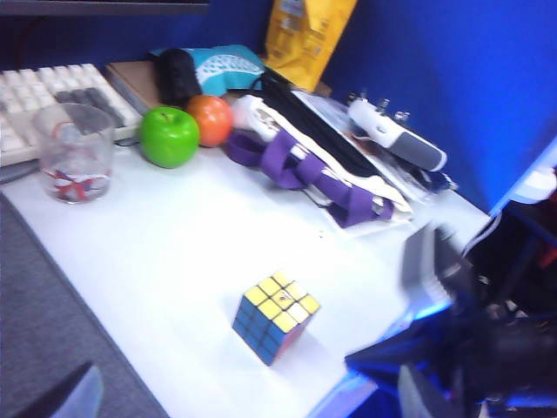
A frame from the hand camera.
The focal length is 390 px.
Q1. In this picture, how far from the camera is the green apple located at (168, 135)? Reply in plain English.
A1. Looks like 51.4 cm.

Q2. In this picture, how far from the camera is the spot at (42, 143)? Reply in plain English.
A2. Looks like 40.8 cm.

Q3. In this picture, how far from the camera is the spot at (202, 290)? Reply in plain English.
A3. Looks like 43.0 cm.

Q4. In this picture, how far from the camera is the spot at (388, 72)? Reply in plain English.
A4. Looks like 77.7 cm.

